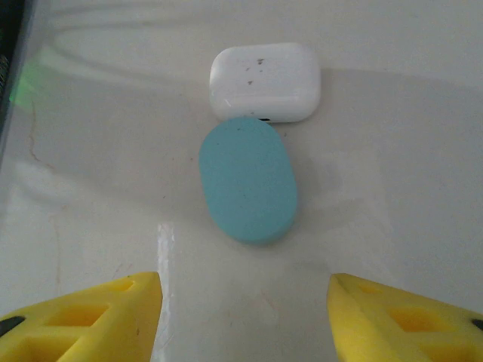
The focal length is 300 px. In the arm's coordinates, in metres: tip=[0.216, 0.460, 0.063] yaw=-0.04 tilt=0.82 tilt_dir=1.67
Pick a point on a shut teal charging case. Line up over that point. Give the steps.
Shut teal charging case: pixel (248, 179)
Where the gripper would land: (258, 287)
Error right in the picture ≈ -0.001 m
Error up in the picture ≈ 0.044 m
Picture right, in the arm's axes = (cos(yaw), sin(yaw)) = (cos(-0.04), sin(-0.04)) = (0.999, -0.040)
Picture up, in the arm's axes = (-sin(yaw), cos(yaw)) = (0.040, 0.999)
Move = error right × picture right + error up × picture up = -0.001 × (0.999, -0.040) + 0.044 × (0.040, 0.999) = (0.001, 0.044) m
Goal = tip + move = (0.216, 0.460) + (0.001, 0.044) = (0.217, 0.504) m
Distance to move = √(0.001² + 0.044²) = 0.044 m
Lined up already (within 0.02 m)? 0.044 ≥ 0.02, so no
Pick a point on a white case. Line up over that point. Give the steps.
White case: pixel (265, 81)
Where the gripper would land: (258, 287)
Error right in the picture ≈ 0.008 m
Error up in the picture ≈ 0.098 m
Picture right, in the arm's axes = (cos(yaw), sin(yaw)) = (cos(-0.04), sin(-0.04)) = (0.999, -0.040)
Picture up, in the arm's axes = (-sin(yaw), cos(yaw)) = (0.040, 0.999)
Move = error right × picture right + error up × picture up = 0.008 × (0.999, -0.040) + 0.098 × (0.040, 0.999) = (0.012, 0.098) m
Goal = tip + move = (0.216, 0.460) + (0.012, 0.098) = (0.228, 0.558) m
Distance to move = √(0.012² + 0.098²) = 0.099 m
Lined up already (within 0.02 m)? 0.099 ≥ 0.02, so no
